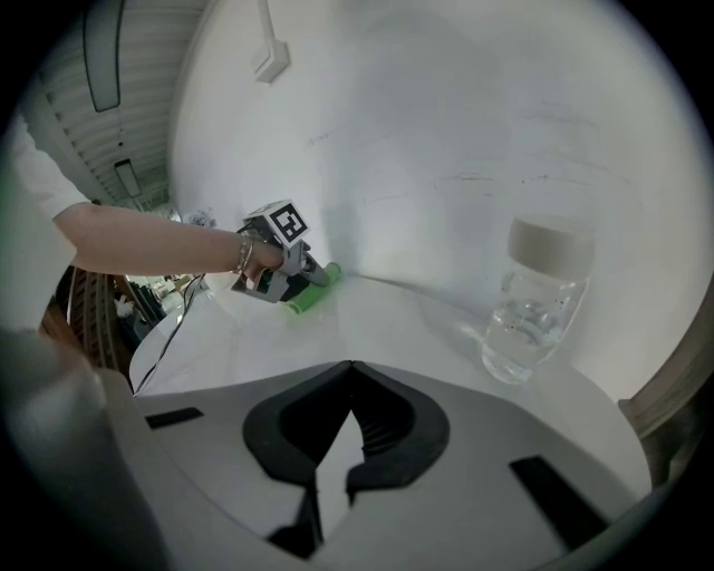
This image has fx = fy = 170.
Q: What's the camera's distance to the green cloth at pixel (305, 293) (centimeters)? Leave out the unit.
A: 32.2
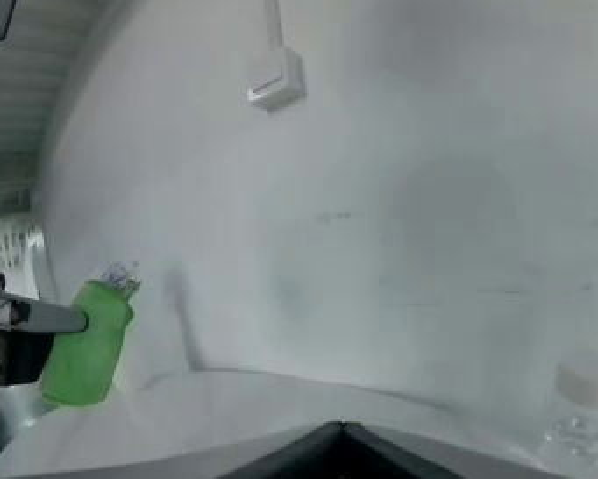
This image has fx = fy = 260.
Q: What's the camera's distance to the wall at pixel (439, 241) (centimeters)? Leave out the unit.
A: 34.4
